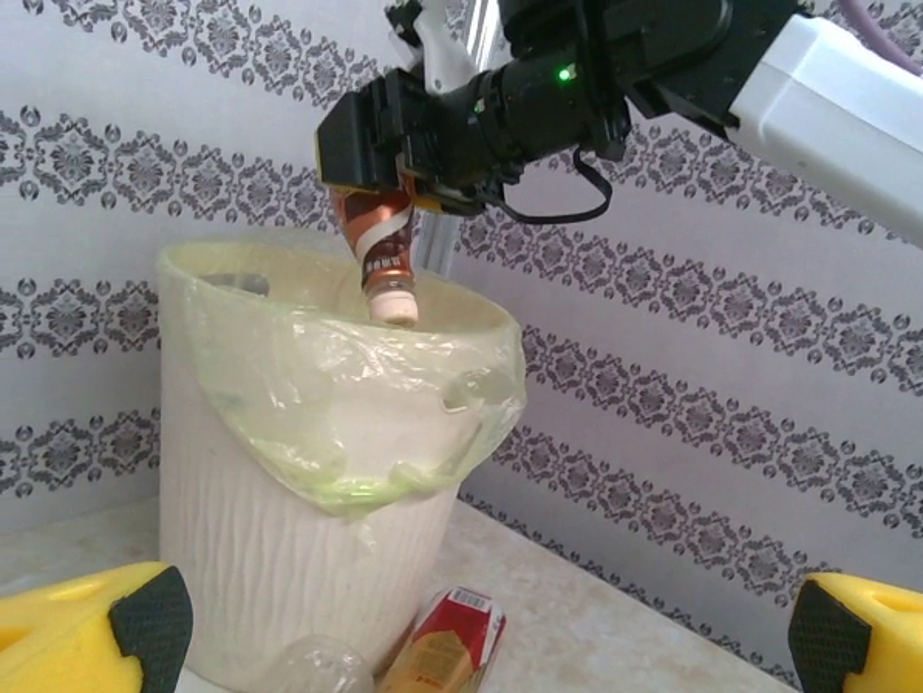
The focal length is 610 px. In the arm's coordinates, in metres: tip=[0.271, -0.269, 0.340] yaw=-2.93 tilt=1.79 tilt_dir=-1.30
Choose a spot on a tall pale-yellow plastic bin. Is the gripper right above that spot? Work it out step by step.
Tall pale-yellow plastic bin: pixel (292, 525)
Where the gripper would land: below the picture
Offset right in the picture ≈ -0.092 m
Offset up in the picture ≈ 0.275 m
Picture right, in the arm's axes = (cos(yaw), sin(yaw)) = (cos(-2.93), sin(-2.93)) = (-0.978, -0.210)
Picture up, in the arm's axes = (-sin(yaw), cos(yaw)) = (0.210, -0.978)
Move = offset right × picture right + offset up × picture up = -0.092 × (-0.978, -0.210) + 0.275 × (0.210, -0.978) = (0.148, -0.250) m
Target = tip + move = (0.271, -0.269) + (0.148, -0.250) = (0.419, -0.519) m
Length of the move = √(0.148² + (-0.250)²) = 0.291 m
Lined up (within 0.02 m)? 0.291 ≥ 0.02, so no
